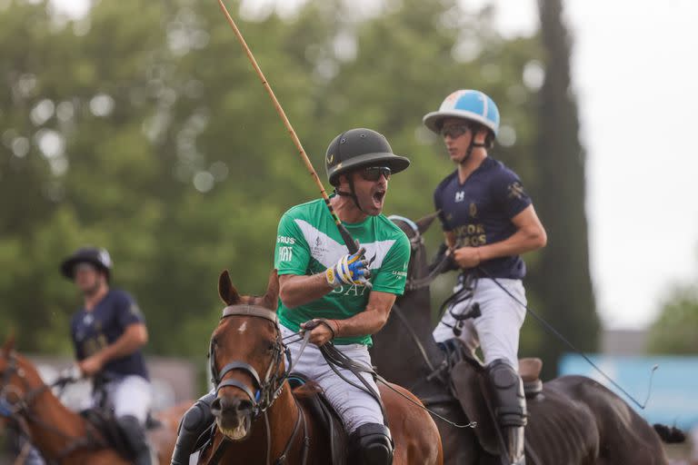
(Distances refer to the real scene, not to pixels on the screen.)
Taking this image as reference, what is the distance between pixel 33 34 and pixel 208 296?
10.2 meters

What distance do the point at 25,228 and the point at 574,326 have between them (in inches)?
859

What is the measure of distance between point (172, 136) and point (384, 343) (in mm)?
50236

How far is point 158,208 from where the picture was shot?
60.6m

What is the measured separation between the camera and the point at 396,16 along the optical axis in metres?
78.7

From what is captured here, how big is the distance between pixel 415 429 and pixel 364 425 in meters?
1.24

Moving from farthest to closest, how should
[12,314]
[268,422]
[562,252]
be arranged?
[562,252] > [12,314] > [268,422]

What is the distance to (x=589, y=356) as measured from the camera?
61.6 metres

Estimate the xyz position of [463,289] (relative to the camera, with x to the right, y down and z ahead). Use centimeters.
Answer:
(82, 41, 1686)

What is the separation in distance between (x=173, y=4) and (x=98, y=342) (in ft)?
142

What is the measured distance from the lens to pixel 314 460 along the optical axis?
11.6 meters

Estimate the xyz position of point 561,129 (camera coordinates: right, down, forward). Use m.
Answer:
(6.83, -3.32, 75.25)

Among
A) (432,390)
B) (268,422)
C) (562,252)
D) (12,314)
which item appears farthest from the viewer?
(562,252)

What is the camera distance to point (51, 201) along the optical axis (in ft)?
195

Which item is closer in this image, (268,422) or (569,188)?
(268,422)

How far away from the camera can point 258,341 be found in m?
10.4

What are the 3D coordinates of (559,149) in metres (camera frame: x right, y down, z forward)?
(6.76, -2.67, 75.06)

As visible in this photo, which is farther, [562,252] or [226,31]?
[562,252]

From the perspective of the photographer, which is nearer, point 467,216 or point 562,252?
point 467,216

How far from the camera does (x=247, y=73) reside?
2473 inches

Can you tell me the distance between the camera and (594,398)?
59.2 ft

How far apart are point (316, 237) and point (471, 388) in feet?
12.6

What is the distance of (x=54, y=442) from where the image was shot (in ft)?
70.5
